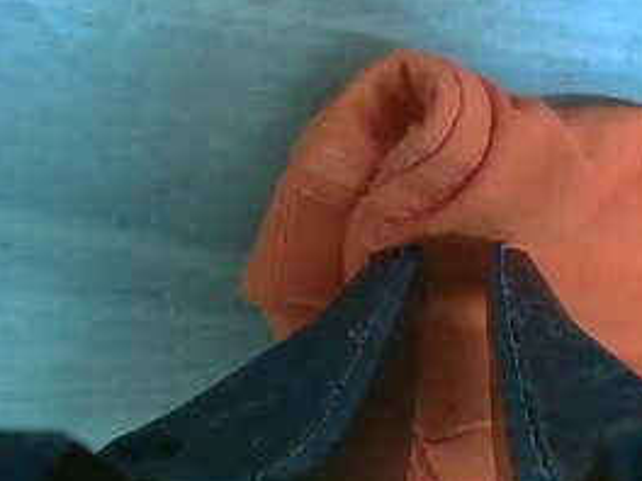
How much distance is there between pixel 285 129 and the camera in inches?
5.86

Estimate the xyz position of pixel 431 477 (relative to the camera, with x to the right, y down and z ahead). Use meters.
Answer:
(0.019, 0.040, 0.164)

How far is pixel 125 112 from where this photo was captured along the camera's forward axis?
0.146 meters

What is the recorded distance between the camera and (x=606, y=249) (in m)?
0.154

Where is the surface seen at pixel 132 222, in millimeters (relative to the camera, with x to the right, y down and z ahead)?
(-28, -3, 151)

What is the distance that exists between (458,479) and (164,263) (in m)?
0.061

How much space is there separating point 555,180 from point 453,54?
26mm

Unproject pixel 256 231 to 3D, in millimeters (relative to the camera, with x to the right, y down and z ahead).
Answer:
(-10, -2, 153)

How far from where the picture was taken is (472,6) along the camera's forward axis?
0.477ft

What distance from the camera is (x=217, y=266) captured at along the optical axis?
0.155m

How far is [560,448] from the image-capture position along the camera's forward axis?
7.2 centimetres

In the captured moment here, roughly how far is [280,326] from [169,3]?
0.052m

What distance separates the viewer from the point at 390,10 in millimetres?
145

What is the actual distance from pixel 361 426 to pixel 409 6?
77mm

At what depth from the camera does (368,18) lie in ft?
0.475

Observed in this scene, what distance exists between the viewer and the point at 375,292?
12.1 cm
